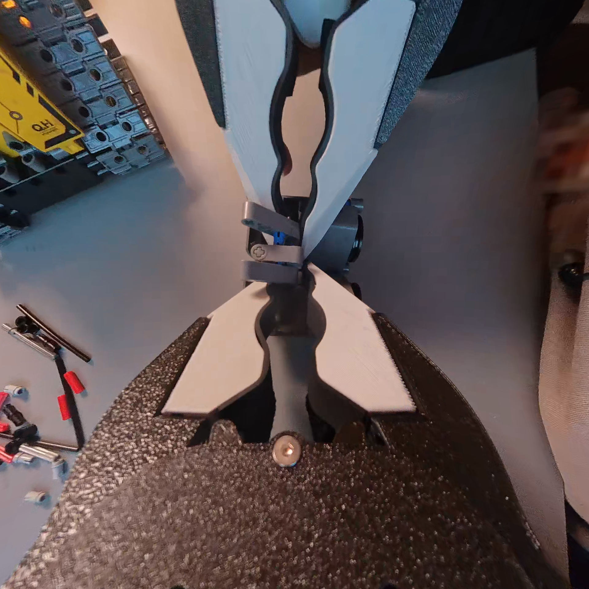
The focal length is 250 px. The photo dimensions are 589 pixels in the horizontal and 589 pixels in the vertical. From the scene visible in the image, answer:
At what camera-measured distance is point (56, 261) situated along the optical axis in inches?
7.02

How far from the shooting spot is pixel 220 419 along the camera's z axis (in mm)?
61

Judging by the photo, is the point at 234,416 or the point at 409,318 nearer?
the point at 234,416

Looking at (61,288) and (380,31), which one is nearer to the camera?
(380,31)

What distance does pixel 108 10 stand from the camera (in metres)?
0.21

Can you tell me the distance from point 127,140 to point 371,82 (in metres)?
0.15

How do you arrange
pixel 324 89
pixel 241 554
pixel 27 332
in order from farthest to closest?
pixel 27 332 > pixel 324 89 > pixel 241 554

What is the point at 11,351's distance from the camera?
169 mm

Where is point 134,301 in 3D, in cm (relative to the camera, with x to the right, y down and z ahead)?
(-11.2, 0.5, 17.4)

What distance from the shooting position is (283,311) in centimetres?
13.2

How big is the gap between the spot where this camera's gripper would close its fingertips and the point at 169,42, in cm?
22.6

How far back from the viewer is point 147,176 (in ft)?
0.62

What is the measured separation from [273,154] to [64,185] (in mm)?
155

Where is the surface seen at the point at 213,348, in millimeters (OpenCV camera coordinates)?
(-27, 18, 82)

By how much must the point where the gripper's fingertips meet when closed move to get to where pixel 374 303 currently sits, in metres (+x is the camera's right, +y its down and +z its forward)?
(0.056, 0.021, 0.020)

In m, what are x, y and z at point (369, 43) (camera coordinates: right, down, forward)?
(0.025, -0.085, 0.083)

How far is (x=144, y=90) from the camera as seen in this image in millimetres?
198

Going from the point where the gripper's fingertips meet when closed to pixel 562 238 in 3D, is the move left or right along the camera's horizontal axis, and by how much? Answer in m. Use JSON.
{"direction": "right", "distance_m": 0.184}

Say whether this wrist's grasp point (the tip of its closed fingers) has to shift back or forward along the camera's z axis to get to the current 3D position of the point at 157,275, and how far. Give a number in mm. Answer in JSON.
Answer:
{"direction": "forward", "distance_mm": 24}

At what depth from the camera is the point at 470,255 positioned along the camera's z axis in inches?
6.98

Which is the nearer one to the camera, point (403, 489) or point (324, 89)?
point (403, 489)

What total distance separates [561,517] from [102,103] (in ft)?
1.21

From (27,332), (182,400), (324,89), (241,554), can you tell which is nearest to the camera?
(241,554)

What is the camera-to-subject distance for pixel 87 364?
168 mm

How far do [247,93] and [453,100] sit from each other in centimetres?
19.3

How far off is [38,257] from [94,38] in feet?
0.47
